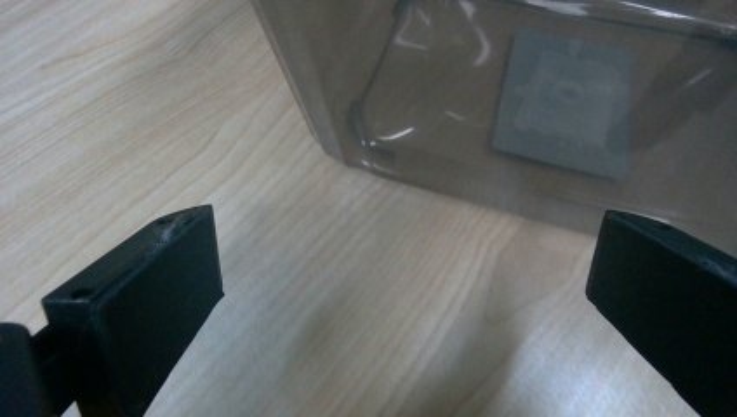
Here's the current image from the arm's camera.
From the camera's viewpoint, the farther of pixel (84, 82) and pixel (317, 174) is pixel (84, 82).
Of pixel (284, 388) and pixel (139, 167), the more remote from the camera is pixel (139, 167).
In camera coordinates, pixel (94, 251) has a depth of 139 mm.
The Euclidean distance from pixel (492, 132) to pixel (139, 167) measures 146 mm.
